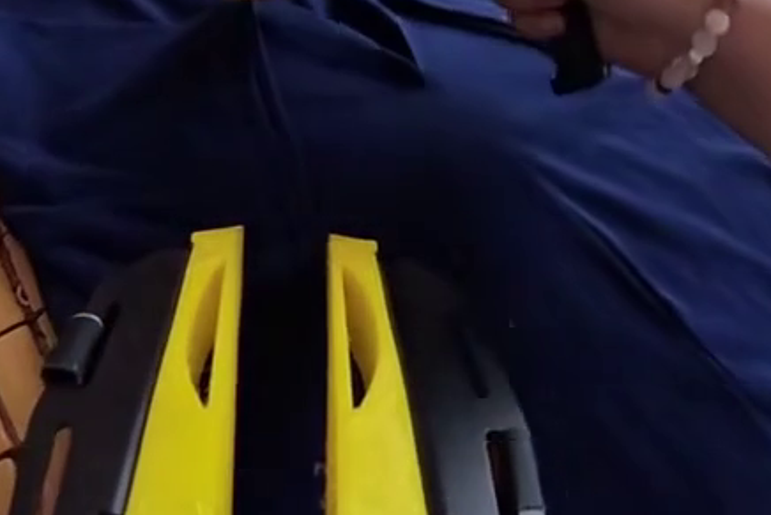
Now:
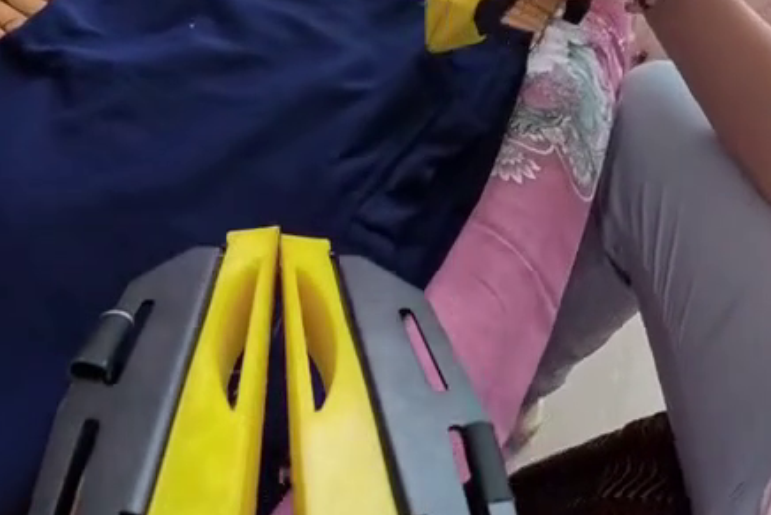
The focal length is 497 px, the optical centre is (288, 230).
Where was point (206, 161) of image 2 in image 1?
[691, 347]
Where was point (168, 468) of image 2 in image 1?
moved
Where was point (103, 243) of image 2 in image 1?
[615, 442]
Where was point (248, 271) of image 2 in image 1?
moved
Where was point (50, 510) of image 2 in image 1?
on the gripper
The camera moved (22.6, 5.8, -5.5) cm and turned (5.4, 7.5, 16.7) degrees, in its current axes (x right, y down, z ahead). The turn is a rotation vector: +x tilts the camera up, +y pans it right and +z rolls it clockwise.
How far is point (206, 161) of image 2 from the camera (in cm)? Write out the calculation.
In image 1: (691, 347)
Lens distortion: too large to triangulate
Depth by eye ~ 26.7 cm
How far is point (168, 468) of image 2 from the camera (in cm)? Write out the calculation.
In image 1: it moved, so can't triangulate
Depth by eye ~ 6.7 cm
